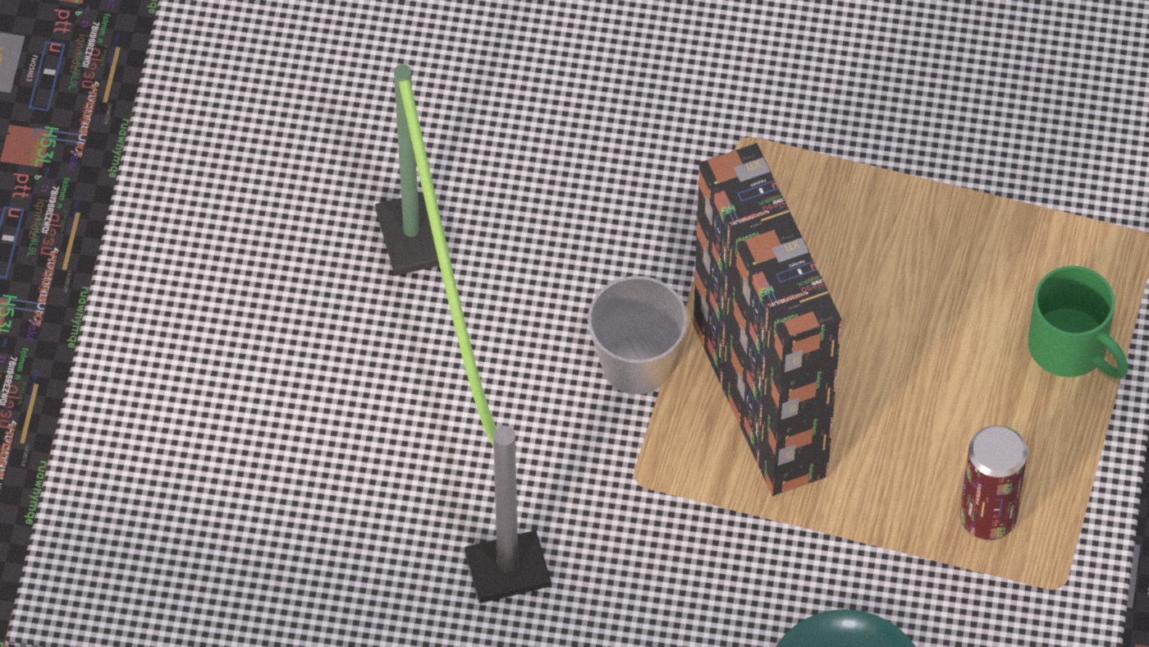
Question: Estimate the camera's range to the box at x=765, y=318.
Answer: roughly 460 cm

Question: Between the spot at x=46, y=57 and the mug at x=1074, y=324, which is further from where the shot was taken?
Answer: the spot at x=46, y=57

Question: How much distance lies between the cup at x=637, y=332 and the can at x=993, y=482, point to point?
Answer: roughly 40 cm

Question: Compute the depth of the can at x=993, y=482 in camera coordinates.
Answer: roughly 469 cm

